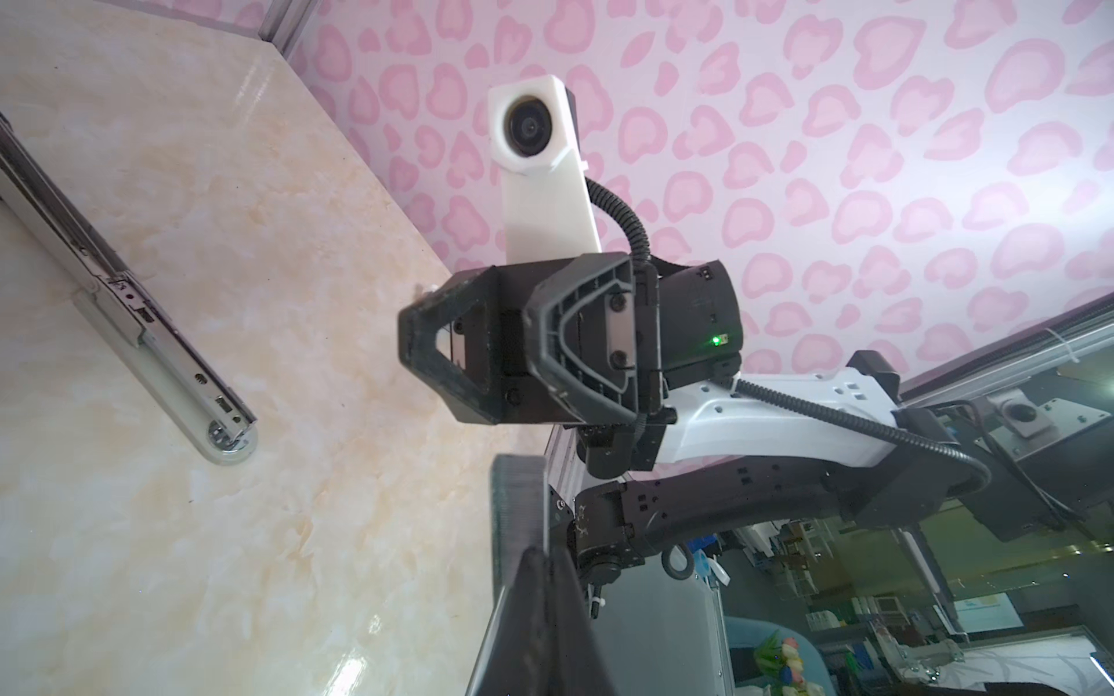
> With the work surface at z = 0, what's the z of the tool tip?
0.292 m
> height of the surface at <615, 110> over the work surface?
0.336 m
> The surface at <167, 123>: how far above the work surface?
0.000 m
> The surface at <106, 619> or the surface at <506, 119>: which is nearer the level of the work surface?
the surface at <106, 619>
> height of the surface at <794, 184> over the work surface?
0.479 m
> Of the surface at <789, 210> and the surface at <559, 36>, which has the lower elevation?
the surface at <559, 36>
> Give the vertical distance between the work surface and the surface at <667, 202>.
0.331 m
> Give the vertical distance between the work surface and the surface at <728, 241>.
0.374 m
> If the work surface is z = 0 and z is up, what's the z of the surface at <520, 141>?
0.315 m
